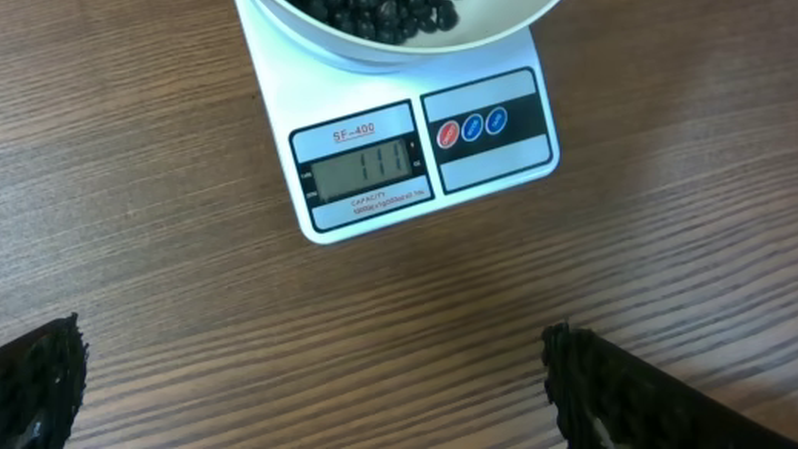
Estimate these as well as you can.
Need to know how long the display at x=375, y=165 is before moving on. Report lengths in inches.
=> 2.0
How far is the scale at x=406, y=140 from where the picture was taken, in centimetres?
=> 26.5
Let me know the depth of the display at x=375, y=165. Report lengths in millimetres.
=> 264
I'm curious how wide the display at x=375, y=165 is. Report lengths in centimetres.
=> 2.0
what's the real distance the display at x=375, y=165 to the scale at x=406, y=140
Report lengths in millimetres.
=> 21
